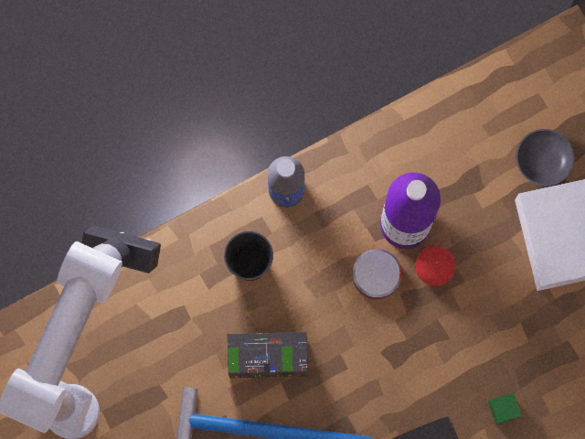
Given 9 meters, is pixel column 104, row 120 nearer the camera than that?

Yes.

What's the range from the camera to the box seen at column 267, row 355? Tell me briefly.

Measured from the camera, the box seen at column 267, row 355 is 3.09 meters away.

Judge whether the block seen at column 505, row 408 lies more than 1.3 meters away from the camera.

Yes.

